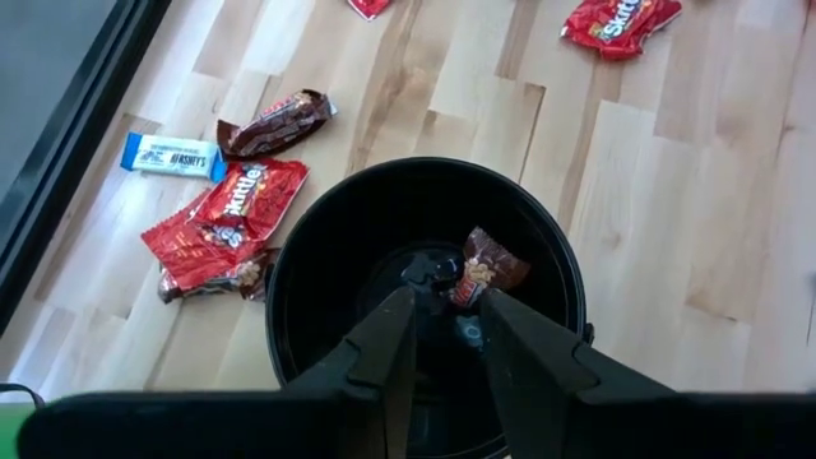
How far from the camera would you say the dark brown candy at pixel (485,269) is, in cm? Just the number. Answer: 23.8
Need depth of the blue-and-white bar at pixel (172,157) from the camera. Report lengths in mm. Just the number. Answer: 342
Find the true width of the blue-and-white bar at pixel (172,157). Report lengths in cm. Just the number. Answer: 3.2
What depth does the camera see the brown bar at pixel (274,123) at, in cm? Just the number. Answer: 32.5
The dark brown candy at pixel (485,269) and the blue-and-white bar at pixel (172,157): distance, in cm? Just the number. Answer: 27.6
